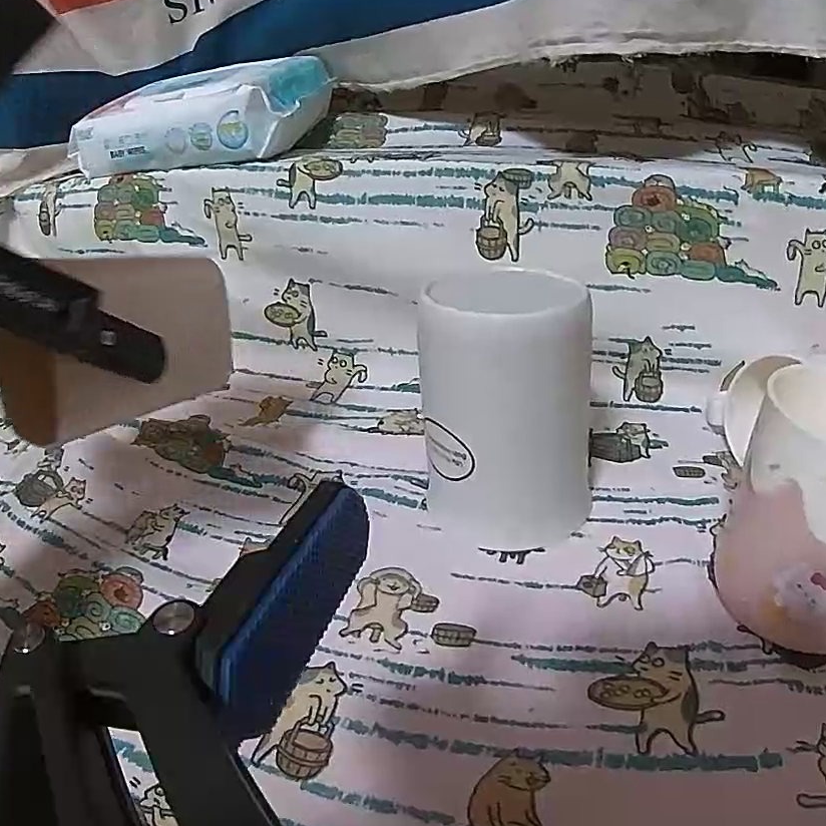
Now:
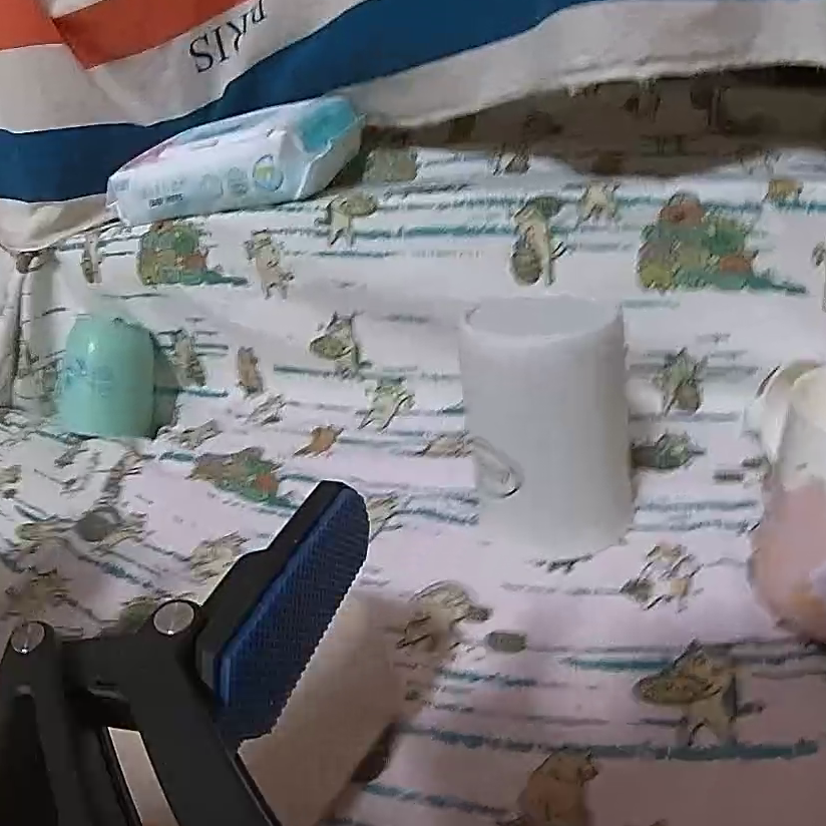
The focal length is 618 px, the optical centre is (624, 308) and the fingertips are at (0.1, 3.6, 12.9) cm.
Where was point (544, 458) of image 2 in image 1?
[502, 442]
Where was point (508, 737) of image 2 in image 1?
[456, 738]
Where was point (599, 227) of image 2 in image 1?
[570, 205]
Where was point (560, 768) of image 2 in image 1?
[511, 773]
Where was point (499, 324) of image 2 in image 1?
[463, 299]
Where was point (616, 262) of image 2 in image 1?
[585, 242]
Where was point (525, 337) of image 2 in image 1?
[491, 315]
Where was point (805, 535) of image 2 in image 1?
[774, 538]
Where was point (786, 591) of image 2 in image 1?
[750, 595]
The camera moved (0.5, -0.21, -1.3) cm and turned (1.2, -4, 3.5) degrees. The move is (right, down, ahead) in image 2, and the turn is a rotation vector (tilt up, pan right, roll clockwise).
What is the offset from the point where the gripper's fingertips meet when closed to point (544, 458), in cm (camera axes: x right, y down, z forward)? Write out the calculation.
Match in image 1: (502, 442)
Lens distortion: too large to triangulate
Estimated depth ≈ 25.9 cm
Right of the camera ≈ -3.4 cm
Down from the camera ≈ 6.5 cm
Offset = (right, down, depth) - fingertips = (-3.4, 6.5, 25.9) - (0.1, 3.6, 12.9) = (-3.5, 2.9, 13.0) cm
Between the fingers? no
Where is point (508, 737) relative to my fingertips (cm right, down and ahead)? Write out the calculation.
Match in image 1: (456, 738)
Lens distortion: too large to triangulate
Estimated depth ≈ 17.3 cm
Right of the camera ≈ -4.0 cm
Down from the camera ≈ 14.8 cm
Offset = (right, down, depth) - fingertips = (-4.0, 14.8, 17.3) - (0.1, 3.6, 12.9) = (-4.1, 11.2, 4.4) cm
Between the fingers? no
